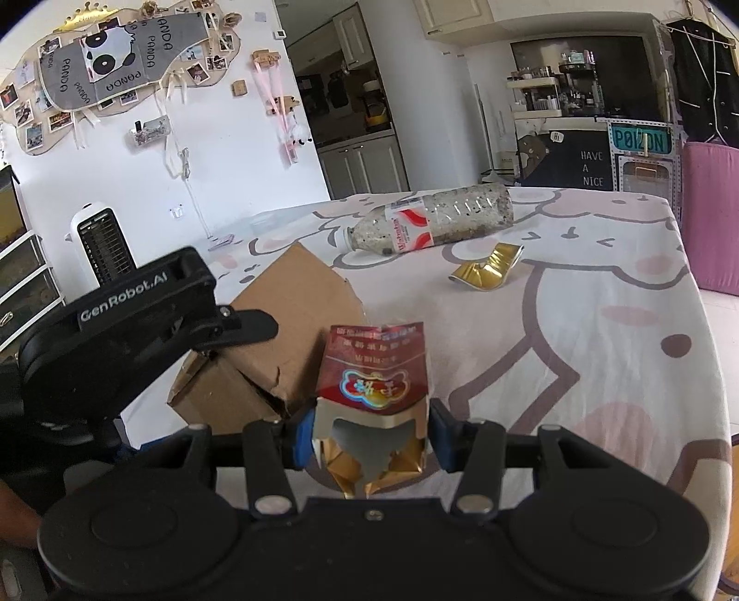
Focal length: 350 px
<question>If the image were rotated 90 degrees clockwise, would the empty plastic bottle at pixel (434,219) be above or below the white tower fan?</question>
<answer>below</answer>
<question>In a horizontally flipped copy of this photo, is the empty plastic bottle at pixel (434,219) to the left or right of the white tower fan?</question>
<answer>left</answer>
